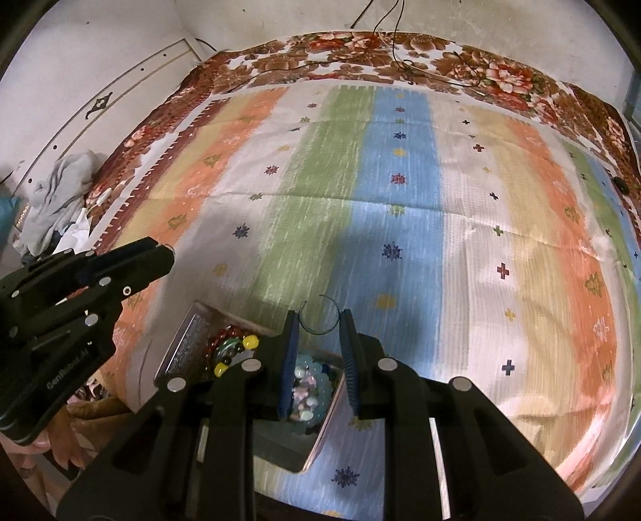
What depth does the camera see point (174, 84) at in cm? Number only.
73.9
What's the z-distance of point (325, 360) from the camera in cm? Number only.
21.7
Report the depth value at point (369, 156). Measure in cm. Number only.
34.9
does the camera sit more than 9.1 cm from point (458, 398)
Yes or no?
no
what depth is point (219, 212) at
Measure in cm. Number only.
33.1
